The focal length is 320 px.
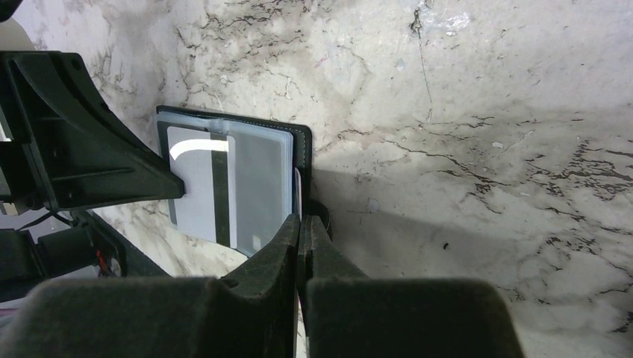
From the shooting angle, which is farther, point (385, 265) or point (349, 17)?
point (385, 265)

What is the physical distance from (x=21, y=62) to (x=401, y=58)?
0.211 m

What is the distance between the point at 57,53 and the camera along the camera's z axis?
8.23 inches

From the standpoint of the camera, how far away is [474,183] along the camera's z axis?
13.0 cm

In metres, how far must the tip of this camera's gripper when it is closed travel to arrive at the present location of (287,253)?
0.053

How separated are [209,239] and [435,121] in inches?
7.45

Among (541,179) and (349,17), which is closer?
(541,179)

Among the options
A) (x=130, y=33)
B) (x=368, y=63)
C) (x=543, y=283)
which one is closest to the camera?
(x=543, y=283)

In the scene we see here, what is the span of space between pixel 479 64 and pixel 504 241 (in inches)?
2.73

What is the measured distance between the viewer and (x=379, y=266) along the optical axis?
6.70 inches

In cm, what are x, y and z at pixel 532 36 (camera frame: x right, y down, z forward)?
(7.2, -4.8, 10.7)

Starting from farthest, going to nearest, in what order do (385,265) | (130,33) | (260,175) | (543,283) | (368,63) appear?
1. (130,33)
2. (260,175)
3. (385,265)
4. (368,63)
5. (543,283)

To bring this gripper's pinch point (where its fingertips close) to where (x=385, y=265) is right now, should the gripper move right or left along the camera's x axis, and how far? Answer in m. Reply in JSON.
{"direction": "right", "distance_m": 0.041}

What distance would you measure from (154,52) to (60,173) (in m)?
0.117

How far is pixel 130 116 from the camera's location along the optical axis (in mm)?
319

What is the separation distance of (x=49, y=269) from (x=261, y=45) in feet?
1.487

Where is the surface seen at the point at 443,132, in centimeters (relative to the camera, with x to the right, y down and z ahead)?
(5.1, -2.0, 13.3)

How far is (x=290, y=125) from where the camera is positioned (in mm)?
184

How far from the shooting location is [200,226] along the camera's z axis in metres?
0.250

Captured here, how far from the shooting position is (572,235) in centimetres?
11.3

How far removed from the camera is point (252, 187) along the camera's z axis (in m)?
0.207

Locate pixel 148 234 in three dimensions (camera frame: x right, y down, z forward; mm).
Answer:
(-192, 60, 363)

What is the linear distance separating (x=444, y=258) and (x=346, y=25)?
11.6 cm

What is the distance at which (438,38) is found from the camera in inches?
4.95

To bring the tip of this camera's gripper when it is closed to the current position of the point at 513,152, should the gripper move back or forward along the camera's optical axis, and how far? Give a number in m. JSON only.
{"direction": "back", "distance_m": 0.030}

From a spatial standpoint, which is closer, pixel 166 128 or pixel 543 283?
pixel 543 283

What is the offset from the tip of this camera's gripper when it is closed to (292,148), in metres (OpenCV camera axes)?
(-0.008, -0.037, 0.033)
